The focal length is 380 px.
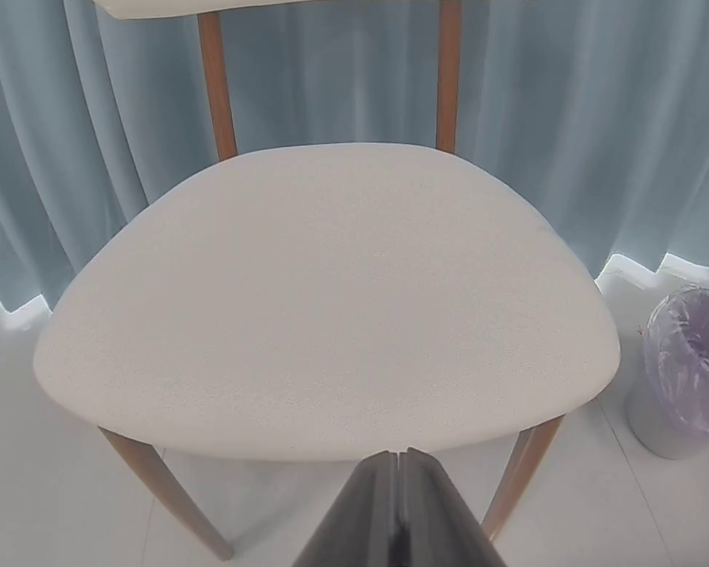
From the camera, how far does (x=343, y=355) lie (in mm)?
218

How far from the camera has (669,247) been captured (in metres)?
0.829

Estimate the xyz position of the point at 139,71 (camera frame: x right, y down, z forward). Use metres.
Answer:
(-0.366, -0.345, 0.528)

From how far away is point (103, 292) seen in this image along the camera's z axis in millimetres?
255

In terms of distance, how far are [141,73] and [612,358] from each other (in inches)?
28.80

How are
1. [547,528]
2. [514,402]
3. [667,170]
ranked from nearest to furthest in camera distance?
1. [514,402]
2. [547,528]
3. [667,170]

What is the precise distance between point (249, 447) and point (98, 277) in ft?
0.612

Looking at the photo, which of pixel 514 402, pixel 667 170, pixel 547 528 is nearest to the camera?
pixel 514 402

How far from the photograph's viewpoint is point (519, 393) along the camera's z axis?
7.55 inches

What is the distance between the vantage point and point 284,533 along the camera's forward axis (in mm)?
560

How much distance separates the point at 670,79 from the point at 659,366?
55.9cm

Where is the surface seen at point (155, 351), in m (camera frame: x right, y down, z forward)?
(-0.124, 0.043, 0.220)

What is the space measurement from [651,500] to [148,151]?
1.090m

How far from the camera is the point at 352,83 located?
601 mm

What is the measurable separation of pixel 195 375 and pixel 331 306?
0.094 meters

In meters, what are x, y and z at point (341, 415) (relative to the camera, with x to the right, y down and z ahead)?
(-0.008, 0.069, 0.191)

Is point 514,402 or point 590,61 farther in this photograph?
point 590,61

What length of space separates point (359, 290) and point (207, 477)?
1.984 feet

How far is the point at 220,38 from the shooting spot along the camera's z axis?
413 millimetres

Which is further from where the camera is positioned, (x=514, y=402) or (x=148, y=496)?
(x=148, y=496)

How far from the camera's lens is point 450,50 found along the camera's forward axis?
1.363ft

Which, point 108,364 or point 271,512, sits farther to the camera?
point 271,512

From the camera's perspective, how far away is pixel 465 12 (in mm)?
520
